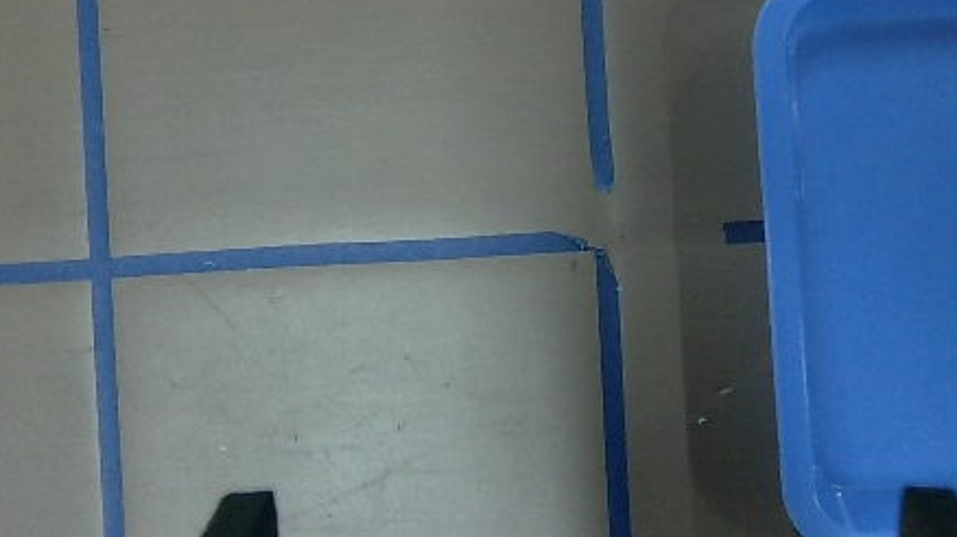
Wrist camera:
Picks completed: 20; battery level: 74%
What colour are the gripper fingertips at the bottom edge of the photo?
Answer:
The gripper fingertips are black.
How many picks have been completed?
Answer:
20 picks
If the gripper moves 73 cm in the direction it points, is it still short of the tray seen at (903, 265), or not?
Answer:
Nope
is the tray seen at (903, 265) left of the jaws
Answer:
Nope
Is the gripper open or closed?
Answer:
The gripper is open, with its two fingers well apart.
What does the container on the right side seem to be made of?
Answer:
It seems to be made of plastic.
